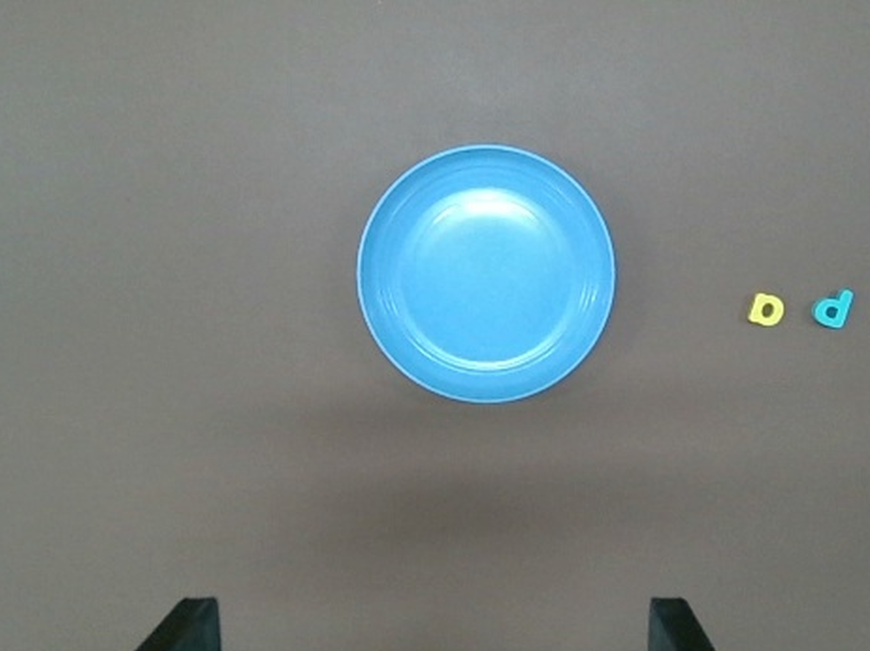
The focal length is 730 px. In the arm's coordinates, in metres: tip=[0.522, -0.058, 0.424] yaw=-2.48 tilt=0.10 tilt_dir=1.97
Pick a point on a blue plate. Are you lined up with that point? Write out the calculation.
Blue plate: at (486, 254)
Going straight down, the gripper lands at: (482, 321)
Offset right in the picture ≈ 0.005 m
Offset up in the picture ≈ 0.052 m
Picture right, in the arm's axes = (cos(yaw), sin(yaw)) = (cos(-2.48), sin(-2.48)) = (-0.789, -0.614)
Picture up, in the arm's axes = (-sin(yaw), cos(yaw)) = (0.614, -0.789)
Move = offset right · picture right + offset up · picture up = 0.005 · (-0.789, -0.614) + 0.052 · (0.614, -0.789) = (0.028, -0.044) m
Target = tip + move = (0.522, -0.058) + (0.028, -0.044) = (0.550, -0.102) m
Length of the move = √(0.028² + (-0.044)²) = 0.052 m
Lined up (within 0.02 m)? 0.052 ≥ 0.02, so no
